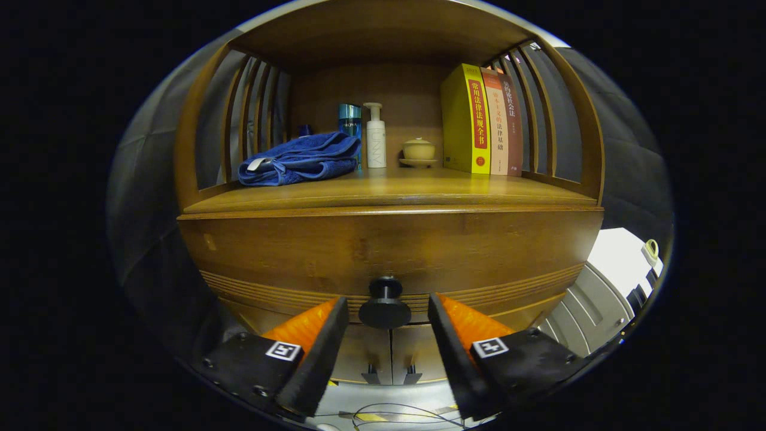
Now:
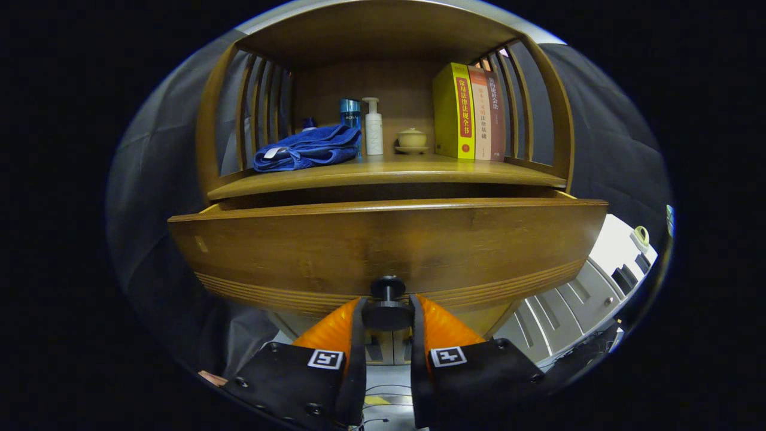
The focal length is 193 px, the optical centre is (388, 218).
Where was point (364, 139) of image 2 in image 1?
[364, 149]
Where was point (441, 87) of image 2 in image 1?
[451, 91]
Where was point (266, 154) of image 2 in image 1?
[249, 166]
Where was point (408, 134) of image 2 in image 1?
[414, 144]
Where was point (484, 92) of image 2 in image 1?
[499, 97]
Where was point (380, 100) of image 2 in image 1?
[384, 105]
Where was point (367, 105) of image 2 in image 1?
[369, 111]
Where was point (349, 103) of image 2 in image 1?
[349, 108]
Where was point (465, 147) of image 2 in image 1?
[480, 160]
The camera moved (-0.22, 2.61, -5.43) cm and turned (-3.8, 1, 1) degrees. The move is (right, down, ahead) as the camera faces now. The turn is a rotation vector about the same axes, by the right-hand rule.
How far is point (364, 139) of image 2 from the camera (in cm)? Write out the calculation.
Same point in image 1: (364, 149)
Lens distortion: too large to triangulate
Depth ≈ 49.8 cm
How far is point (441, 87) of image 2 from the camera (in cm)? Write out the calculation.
Same point in image 1: (451, 91)
Lens distortion: too large to triangulate
Depth ≈ 34.8 cm
